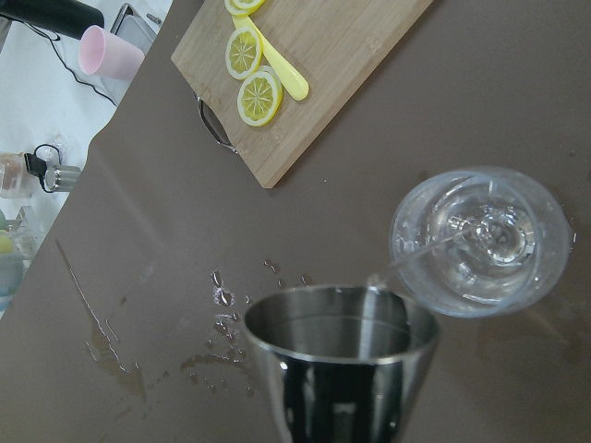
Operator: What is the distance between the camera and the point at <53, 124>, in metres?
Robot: about 0.993 metres
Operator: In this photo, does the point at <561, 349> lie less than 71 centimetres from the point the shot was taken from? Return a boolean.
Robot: true
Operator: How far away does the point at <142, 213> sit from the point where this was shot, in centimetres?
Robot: about 62.9 centimetres
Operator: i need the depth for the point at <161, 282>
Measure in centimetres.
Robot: about 60.7 centimetres
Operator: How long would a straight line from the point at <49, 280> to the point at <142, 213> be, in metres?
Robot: about 0.310 metres
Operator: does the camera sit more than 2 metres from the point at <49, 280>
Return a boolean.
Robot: false
